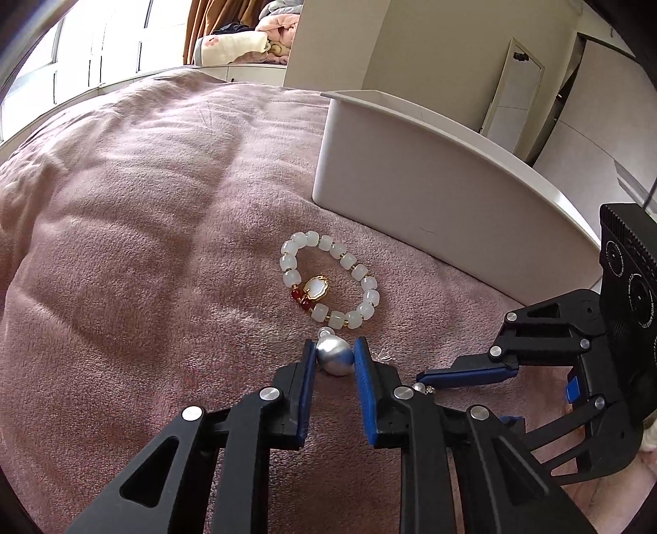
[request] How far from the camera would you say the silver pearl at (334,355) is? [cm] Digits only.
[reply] 11.9
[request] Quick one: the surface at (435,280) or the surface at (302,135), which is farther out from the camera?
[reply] surface at (302,135)
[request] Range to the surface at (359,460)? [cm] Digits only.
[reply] 9.7
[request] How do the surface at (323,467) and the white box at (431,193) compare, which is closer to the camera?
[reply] surface at (323,467)
